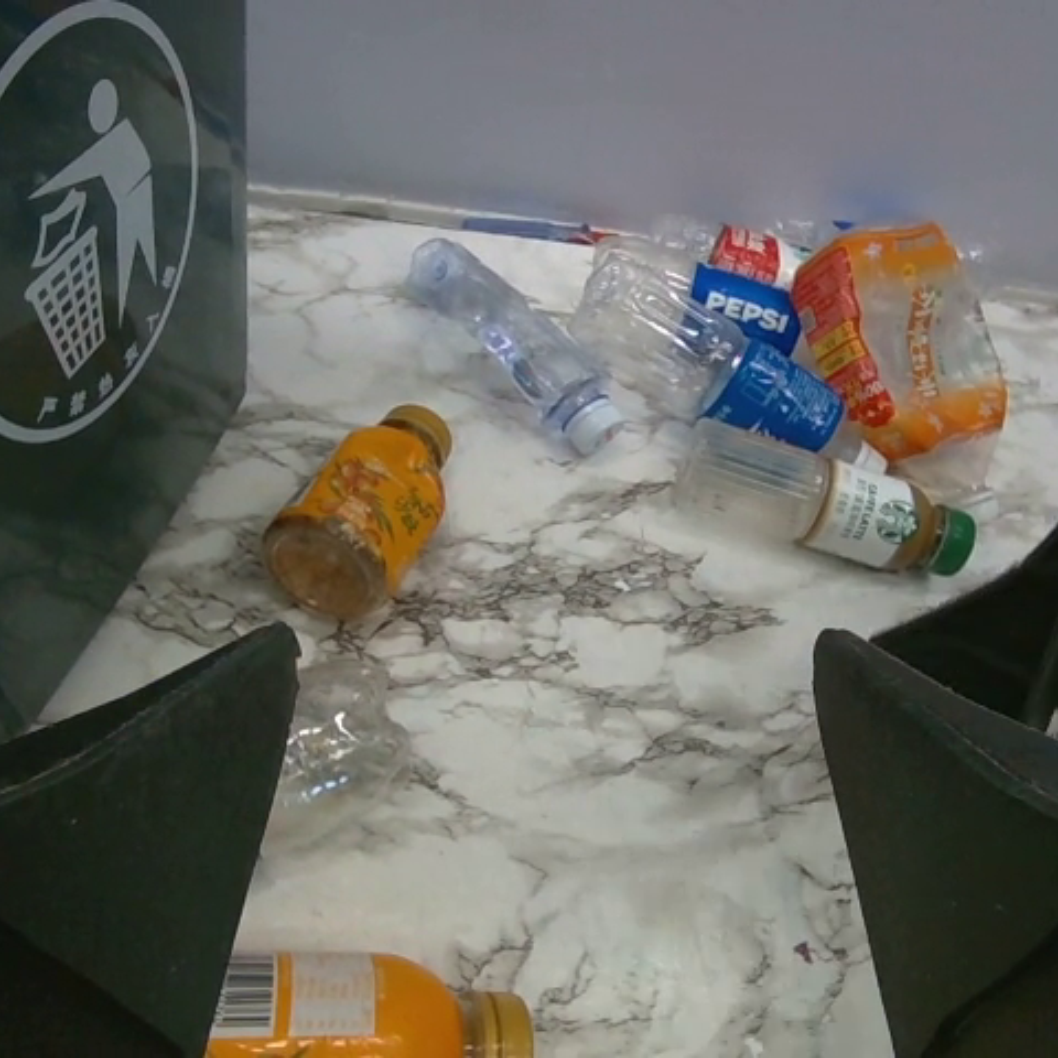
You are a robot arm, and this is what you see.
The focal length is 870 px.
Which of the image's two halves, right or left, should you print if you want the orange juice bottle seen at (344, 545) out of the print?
right
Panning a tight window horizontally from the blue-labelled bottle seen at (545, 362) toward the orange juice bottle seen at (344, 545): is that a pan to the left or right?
left
